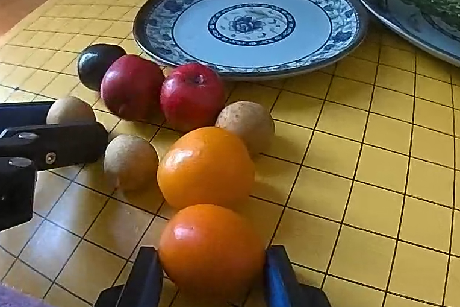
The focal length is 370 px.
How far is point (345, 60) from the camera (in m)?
0.20
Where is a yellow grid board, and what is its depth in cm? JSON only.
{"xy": [442, 201], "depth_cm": 13.6}
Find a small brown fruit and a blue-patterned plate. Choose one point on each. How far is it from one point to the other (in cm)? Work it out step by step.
Small brown fruit: at (248, 119), depth ≈ 14.8 cm
Blue-patterned plate: at (248, 22), depth ≈ 22.9 cm
Offset in the image plane ≈ 7.4 cm
Depth offset = 22.9 - 14.8 = 8.1 cm
Total distance = √(offset in the image plane² + depth offset²) = √(7.4² + 8.1²) = 11.0 cm
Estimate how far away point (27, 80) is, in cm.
22.6
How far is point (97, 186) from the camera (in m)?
0.16
